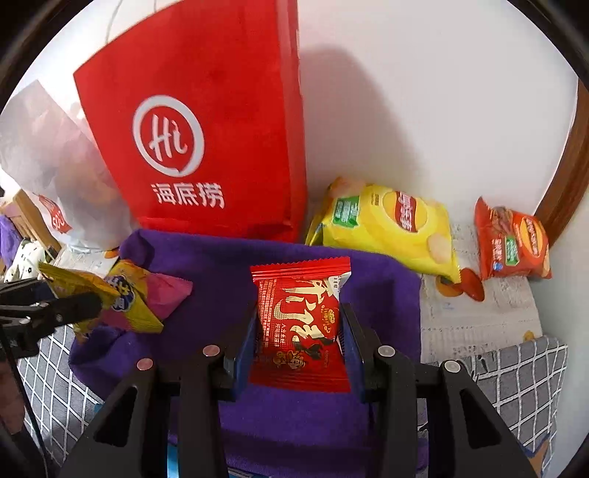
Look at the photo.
Has the surface at (230, 113) got more than 20 cm of space between it and the camera?
no
Has the surface at (154, 157) got more than 40 cm of space between it and the camera?
no
Has the surface at (441, 224) got more than 50 cm of space between it and the camera?
no
Has the surface at (221, 361) got more than 5.8 cm of space between it and the camera?
yes
Has the surface at (421, 395) got more than 15 cm of space between it and the camera?
no
Has the surface at (203, 292) got more than 43 cm of space between it and the camera?
no
What's the camera depth reading for the surface at (184, 132)? (in cm)
15.1
Calculate the distance from the surface at (221, 361) to the surface at (421, 395). (in cm)
7.6
